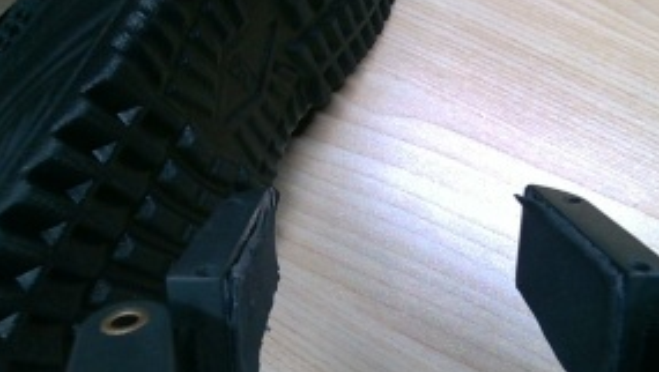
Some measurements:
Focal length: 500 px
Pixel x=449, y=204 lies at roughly 178 millimeters from the camera.
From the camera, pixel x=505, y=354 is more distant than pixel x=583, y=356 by 80 millimeters.
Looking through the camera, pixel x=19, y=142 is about 100 millimeters away.
